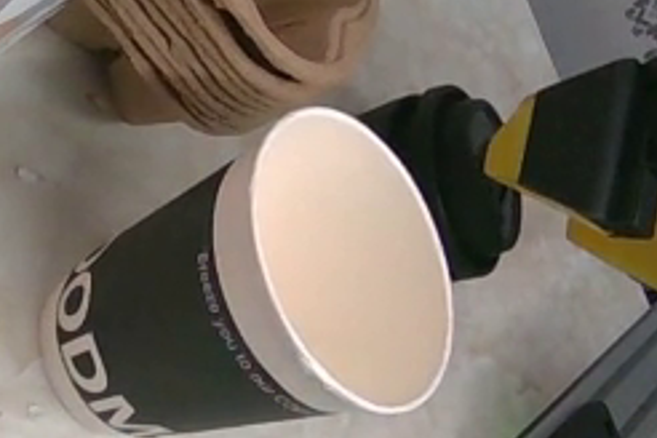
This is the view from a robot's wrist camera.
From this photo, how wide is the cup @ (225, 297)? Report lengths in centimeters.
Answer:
7.3cm
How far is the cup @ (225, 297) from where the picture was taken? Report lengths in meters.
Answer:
0.272m
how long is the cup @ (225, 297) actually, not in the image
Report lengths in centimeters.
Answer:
12.2cm
